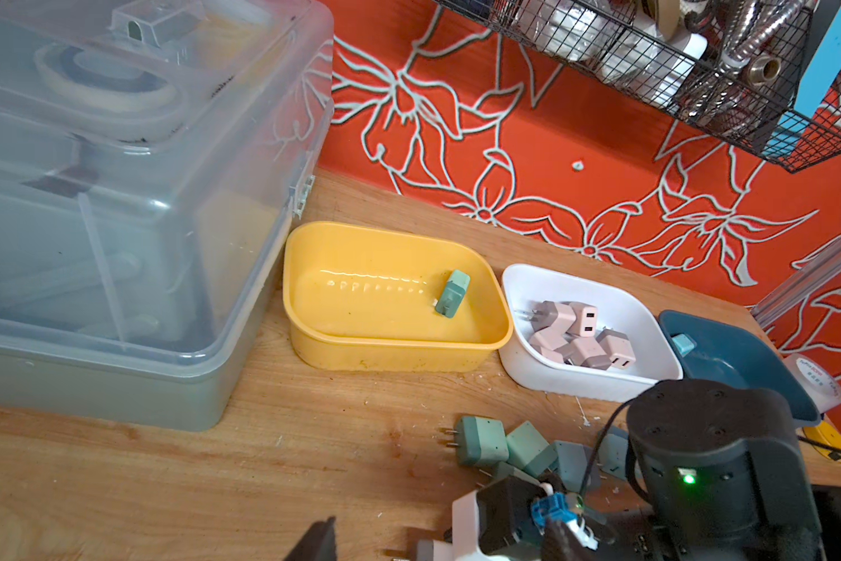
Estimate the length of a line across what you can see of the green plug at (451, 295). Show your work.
Physical size ≈ 5.7 cm
Edges: (442, 314), (464, 273)
Apparent size = √((464 - 442)² + (314 - 273)²) = 47 px
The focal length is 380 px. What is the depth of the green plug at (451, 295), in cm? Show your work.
Depth = focal length · physical size / apparent size = 380 · 5.7 / 47 = 46.1 cm
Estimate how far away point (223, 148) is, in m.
0.210
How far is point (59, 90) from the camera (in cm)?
17.7
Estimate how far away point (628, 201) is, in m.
0.685
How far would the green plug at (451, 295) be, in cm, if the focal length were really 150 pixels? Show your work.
Depth = focal length · physical size / apparent size = 150 · 5.7 / 47 = 18.2 cm
